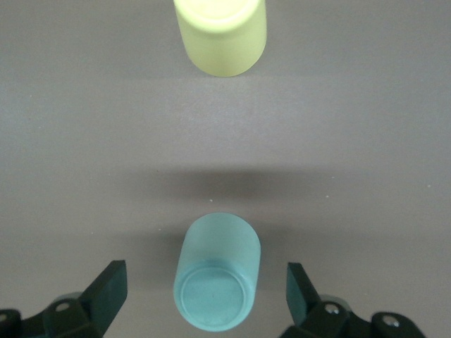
Which direction along each gripper axis, and how far, to get the fingertips on the yellow cup at (220, 35), in metres?
right by 0.01, up by 0.14, forward by 0.03
Teleop check: in the wrist view, should I jog up or down to line up with the green cup at (216, 271), and how far, in metres?
down by 0.01
